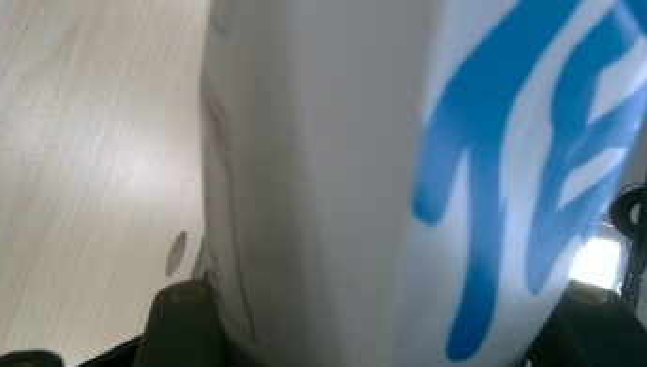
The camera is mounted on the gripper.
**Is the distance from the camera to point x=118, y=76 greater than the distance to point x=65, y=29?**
Yep

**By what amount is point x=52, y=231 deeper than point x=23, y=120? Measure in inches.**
1.4 in

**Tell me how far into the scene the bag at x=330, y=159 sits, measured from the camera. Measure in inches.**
1.9 in

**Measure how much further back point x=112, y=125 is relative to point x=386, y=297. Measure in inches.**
7.4 in

